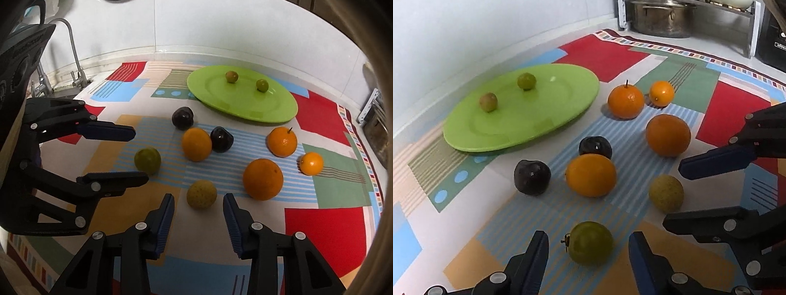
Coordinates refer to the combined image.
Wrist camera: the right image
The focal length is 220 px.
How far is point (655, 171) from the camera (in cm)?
18.1
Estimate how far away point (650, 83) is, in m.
0.291
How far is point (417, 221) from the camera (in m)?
0.172
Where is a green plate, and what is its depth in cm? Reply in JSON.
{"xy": [554, 109], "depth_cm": 25.4}
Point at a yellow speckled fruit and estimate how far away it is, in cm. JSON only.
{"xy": [666, 193], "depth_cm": 14.1}
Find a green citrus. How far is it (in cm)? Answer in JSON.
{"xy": [591, 242], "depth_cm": 12.2}
